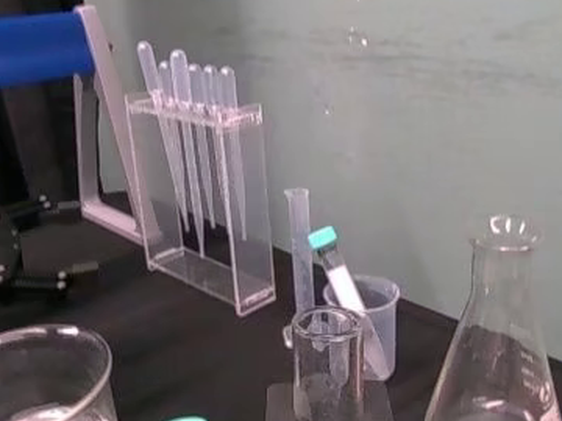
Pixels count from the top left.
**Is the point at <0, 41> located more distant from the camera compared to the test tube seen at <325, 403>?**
yes

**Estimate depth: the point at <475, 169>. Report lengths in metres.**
0.803

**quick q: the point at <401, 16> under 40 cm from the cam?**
no

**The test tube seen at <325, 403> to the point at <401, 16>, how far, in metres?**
0.752

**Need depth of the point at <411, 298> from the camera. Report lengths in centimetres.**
95.7

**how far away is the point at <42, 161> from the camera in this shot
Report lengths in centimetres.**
99.4

